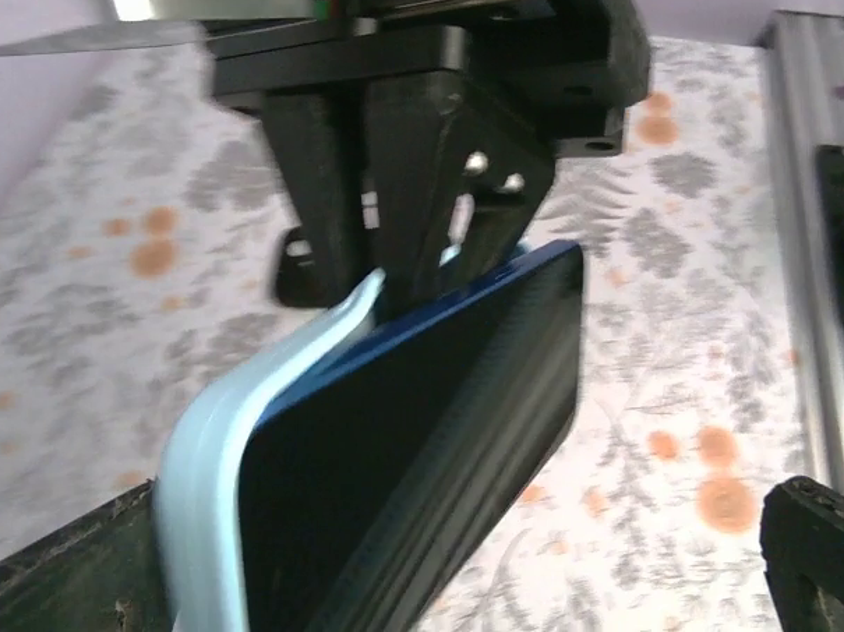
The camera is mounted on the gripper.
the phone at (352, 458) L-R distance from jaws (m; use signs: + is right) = -0.022
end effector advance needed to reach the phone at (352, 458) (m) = 0.013
